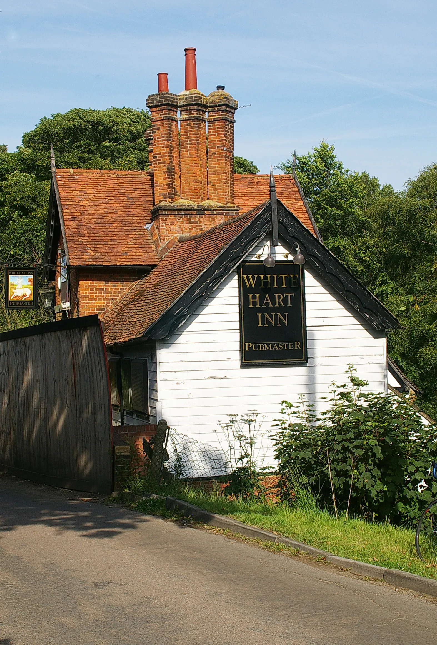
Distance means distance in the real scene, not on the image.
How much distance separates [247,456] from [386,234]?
29267 mm

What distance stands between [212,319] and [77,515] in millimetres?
5275

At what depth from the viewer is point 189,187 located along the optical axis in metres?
20.3

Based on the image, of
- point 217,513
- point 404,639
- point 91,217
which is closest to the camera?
point 404,639

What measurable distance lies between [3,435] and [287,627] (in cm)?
1297

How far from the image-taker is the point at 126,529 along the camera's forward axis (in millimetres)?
9250

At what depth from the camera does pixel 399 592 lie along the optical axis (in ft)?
21.5

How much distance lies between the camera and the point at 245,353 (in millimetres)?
14430

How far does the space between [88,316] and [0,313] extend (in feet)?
51.5

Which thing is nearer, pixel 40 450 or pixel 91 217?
pixel 40 450

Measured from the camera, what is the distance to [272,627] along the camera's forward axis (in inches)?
216

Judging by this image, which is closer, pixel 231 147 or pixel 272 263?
pixel 272 263

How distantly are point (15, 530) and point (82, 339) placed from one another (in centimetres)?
399

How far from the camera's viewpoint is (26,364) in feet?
50.0

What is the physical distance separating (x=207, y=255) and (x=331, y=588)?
980 cm

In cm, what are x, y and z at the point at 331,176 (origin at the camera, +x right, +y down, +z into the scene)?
(632, -816, 4084)

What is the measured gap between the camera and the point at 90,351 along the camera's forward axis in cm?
1225

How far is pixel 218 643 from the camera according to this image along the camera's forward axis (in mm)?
5113

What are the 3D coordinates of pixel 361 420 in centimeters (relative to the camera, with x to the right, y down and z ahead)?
(208, 142, 1067)

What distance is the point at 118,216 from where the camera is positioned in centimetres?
2056

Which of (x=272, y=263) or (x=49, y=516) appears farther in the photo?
(x=272, y=263)

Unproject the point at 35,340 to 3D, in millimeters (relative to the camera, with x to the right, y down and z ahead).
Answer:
(-3669, 350, 14656)

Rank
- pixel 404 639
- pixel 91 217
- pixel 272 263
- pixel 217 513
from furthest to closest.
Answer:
pixel 91 217
pixel 272 263
pixel 217 513
pixel 404 639
